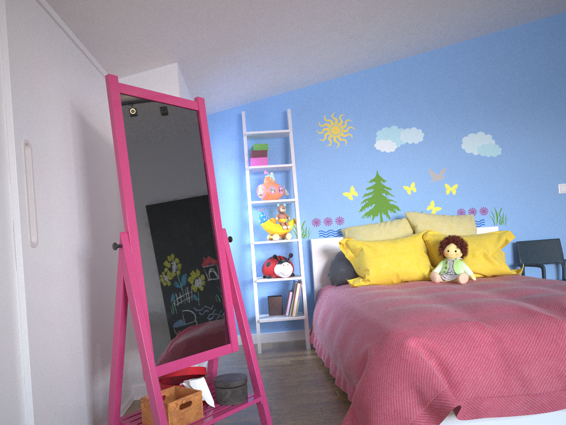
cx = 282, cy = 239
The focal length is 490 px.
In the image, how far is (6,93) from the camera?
150 cm

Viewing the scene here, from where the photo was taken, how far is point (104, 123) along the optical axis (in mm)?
2515

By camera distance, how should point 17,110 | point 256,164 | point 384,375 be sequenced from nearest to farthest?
point 17,110
point 384,375
point 256,164

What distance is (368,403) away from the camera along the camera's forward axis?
1838 mm

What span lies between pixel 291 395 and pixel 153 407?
1.04 metres

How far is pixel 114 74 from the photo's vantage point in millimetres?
2626

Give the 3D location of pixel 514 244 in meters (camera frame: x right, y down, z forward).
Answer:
(1.94, 0.04, 4.10)

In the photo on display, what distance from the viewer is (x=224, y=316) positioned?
213 centimetres

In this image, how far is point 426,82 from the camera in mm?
4056

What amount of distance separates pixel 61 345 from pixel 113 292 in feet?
2.31

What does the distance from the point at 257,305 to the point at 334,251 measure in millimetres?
767

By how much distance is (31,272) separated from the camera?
1.56 meters

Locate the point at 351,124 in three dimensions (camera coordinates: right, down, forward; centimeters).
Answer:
(56, -94, 401)

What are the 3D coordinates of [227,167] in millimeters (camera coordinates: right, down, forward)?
(-447, -575, 3941)

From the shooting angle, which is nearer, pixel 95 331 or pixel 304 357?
pixel 95 331

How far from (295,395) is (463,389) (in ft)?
3.30

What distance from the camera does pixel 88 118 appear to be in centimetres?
226

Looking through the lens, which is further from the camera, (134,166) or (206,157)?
(206,157)

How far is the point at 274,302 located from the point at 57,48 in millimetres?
2359

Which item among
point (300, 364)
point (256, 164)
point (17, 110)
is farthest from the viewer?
point (256, 164)

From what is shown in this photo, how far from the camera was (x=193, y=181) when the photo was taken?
210 cm

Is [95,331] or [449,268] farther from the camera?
[449,268]

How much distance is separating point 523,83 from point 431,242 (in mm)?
1775
